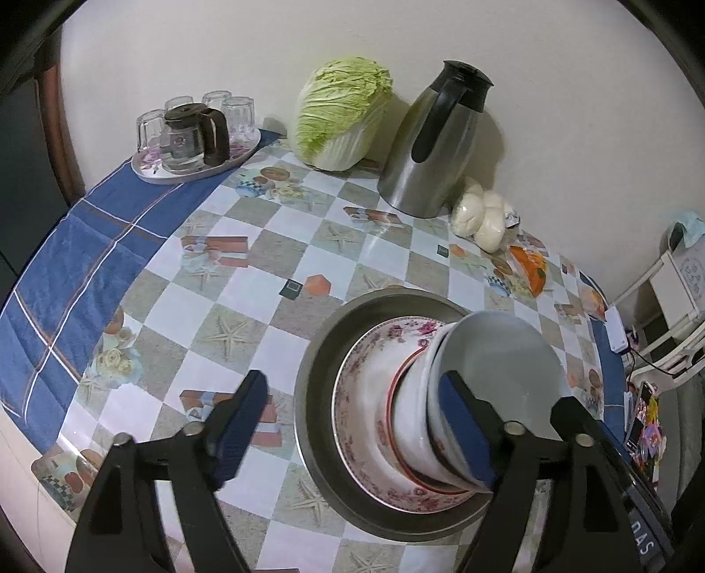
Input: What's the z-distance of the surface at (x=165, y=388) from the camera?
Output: I'd say 20.5 centimeters.
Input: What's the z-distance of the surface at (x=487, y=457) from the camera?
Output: I'd say 6.5 centimeters.
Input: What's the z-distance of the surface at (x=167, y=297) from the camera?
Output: I'd say 25.2 centimeters.
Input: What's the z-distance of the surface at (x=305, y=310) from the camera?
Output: I'd say 29.1 centimeters.
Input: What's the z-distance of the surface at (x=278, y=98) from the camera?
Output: I'd say 43.1 centimeters.
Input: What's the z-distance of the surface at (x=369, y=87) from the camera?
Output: I'd say 29.3 centimeters.
